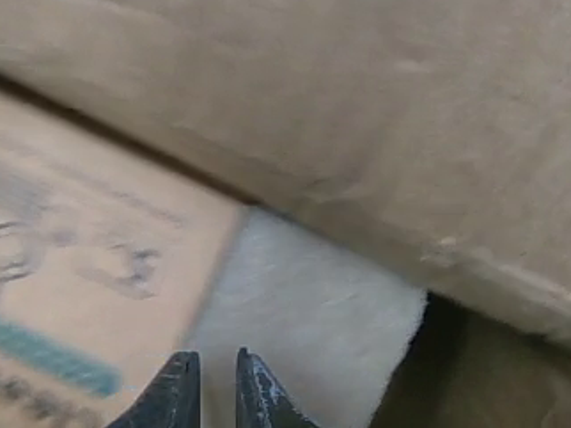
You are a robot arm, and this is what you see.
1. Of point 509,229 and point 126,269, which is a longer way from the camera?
point 126,269
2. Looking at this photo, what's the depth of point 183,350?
14.7 cm
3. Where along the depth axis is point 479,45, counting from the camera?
10.0 cm
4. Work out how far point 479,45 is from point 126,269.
8.1 cm
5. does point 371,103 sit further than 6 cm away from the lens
yes
